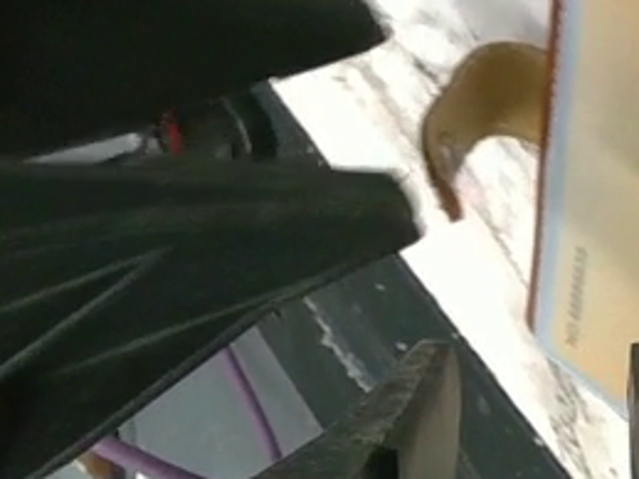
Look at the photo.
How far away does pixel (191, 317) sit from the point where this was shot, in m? ~0.175 m
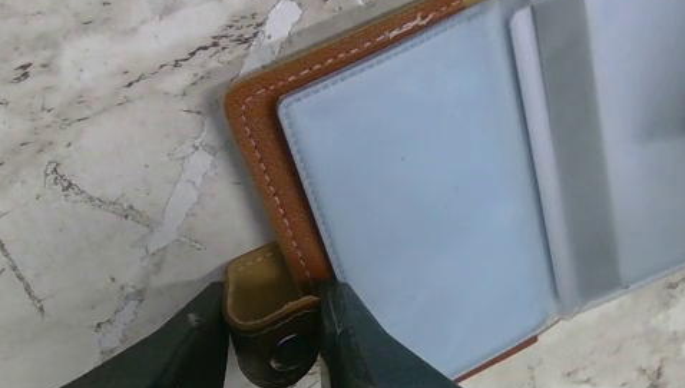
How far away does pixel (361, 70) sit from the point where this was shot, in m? ~0.133 m
